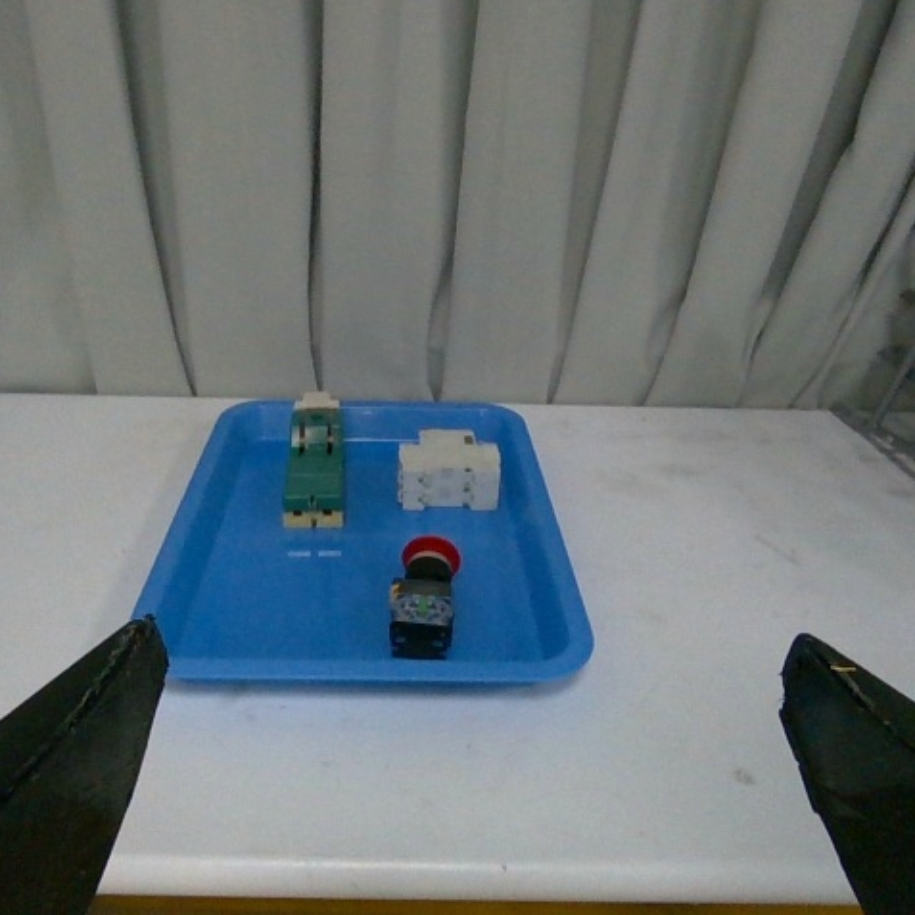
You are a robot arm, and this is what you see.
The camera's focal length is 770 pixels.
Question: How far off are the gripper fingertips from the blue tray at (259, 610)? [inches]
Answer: About 15.9 in.

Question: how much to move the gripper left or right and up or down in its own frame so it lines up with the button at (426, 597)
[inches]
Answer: In the tool frame, pointing the fingers straight at the button at (426, 597) calls for a shift of 0.5 in to the right and 8.8 in down.

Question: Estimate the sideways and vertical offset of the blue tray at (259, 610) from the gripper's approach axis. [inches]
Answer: Go 3.7 in to the left and 10.0 in down.

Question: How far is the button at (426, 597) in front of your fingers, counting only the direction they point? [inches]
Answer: Close to 10.9 in.

